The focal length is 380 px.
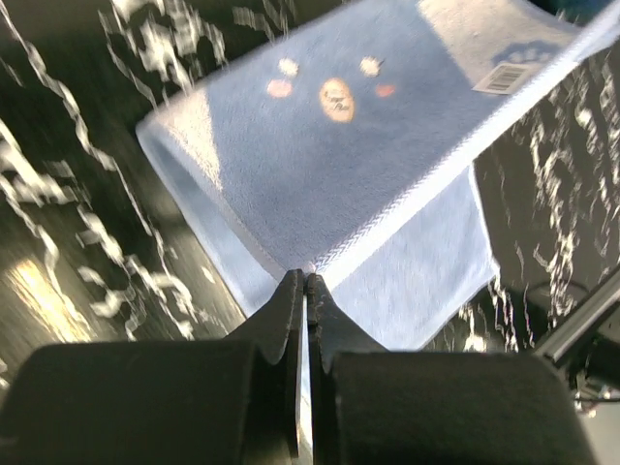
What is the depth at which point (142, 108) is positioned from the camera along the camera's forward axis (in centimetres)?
22.3

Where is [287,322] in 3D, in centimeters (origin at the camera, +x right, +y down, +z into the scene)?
(-0.6, 2.1, 9.4)

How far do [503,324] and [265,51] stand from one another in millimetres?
378

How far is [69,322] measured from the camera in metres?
0.221

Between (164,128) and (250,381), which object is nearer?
(250,381)

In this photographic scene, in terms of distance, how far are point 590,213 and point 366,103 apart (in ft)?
1.371

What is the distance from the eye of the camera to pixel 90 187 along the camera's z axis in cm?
21.6

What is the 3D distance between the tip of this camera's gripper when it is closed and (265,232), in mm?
45

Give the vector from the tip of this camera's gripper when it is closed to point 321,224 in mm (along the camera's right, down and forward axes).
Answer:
(6, -25, 29)

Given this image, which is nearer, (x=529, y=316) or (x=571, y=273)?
(x=529, y=316)

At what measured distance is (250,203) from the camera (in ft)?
0.628

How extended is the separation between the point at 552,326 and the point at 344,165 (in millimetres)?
431

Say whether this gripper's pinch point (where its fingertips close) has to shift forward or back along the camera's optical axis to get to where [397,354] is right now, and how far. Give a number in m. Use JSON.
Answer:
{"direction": "back", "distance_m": 0.116}

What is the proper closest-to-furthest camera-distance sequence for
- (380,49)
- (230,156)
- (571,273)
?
(230,156), (380,49), (571,273)

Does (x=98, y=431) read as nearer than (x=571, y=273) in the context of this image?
Yes

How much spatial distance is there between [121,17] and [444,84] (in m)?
0.192

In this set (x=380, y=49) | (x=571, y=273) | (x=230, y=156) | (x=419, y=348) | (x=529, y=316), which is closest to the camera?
(x=230, y=156)

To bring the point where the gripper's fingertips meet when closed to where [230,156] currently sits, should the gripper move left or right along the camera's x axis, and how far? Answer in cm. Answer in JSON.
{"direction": "left", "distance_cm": 4.1}

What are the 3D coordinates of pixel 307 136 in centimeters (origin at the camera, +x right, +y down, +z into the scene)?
(-0.2, -5.7, 21.6)

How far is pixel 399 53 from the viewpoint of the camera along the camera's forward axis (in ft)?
0.813

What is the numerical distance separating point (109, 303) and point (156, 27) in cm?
16.8

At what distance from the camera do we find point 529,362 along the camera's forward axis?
34 millimetres

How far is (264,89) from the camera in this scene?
8.97 inches

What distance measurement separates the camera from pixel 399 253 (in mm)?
324

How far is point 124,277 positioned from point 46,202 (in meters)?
0.059

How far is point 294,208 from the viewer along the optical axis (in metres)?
0.190

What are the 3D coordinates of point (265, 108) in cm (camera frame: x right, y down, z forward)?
(-2.7, -7.5, 22.1)
